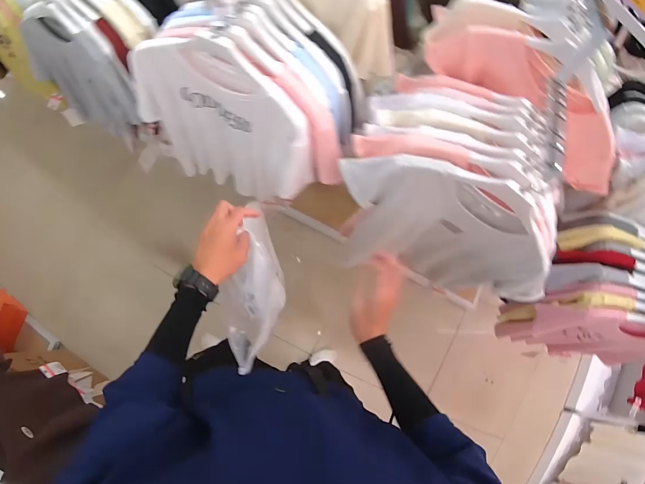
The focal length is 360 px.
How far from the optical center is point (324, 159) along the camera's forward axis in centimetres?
72.9

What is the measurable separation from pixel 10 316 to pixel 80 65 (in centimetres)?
115.9

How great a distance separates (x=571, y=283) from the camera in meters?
0.664

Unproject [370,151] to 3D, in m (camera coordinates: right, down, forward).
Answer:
(0.093, -0.172, 0.661)

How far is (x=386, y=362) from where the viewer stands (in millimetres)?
545

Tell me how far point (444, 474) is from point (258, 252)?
17.36 inches

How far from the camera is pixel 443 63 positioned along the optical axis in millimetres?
629

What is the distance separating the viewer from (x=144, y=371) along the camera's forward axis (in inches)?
16.70

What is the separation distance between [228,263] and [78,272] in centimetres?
171.0

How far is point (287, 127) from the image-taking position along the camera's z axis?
0.625 metres

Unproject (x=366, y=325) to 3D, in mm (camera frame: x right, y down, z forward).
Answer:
(71, 130, 547)

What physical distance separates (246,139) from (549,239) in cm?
70.0

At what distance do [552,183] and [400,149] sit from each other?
0.351 m

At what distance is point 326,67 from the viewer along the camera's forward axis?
616mm

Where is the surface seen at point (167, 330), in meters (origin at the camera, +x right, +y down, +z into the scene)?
(-0.213, 0.126, 0.451)

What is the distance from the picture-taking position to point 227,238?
1.660ft

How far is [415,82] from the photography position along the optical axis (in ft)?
2.151

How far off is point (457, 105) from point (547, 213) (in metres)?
0.274
